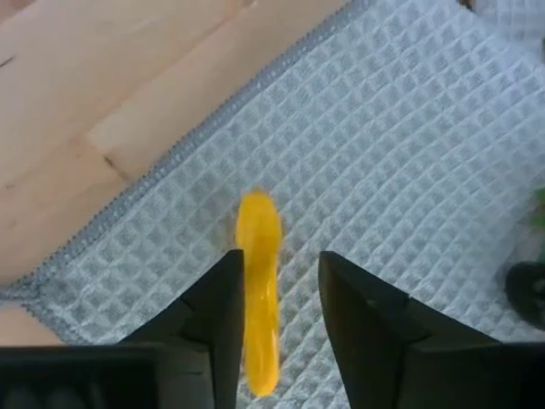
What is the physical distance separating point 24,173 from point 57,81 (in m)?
0.033

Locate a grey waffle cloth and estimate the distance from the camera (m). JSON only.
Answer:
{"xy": [407, 148], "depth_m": 0.146}

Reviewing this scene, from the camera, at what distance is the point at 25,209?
0.114 meters

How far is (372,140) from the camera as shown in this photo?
0.143m

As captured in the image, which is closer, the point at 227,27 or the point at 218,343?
the point at 218,343

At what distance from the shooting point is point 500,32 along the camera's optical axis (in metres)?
0.141

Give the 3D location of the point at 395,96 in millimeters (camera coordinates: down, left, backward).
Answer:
(-42, -47, -144)

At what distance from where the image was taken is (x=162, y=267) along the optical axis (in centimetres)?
12.0

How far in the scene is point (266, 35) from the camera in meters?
0.142

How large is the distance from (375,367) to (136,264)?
0.262ft

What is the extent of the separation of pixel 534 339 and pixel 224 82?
0.157 metres

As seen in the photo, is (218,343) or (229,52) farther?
(229,52)

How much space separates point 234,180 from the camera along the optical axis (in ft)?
0.424

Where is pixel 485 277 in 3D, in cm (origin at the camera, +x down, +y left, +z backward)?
(2.9, -8.4, -14.8)

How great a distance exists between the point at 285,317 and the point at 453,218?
0.077m

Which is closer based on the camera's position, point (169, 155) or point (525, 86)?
point (169, 155)

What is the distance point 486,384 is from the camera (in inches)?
1.65

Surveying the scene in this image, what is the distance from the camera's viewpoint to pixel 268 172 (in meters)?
0.133
